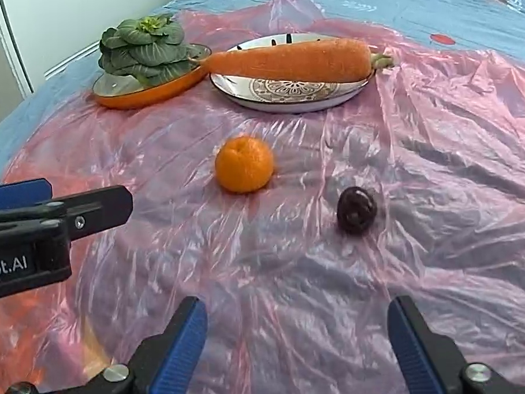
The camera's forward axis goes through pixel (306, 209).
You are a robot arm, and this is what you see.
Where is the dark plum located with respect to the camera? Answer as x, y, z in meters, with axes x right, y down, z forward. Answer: (0.038, 0.001, 0.220)
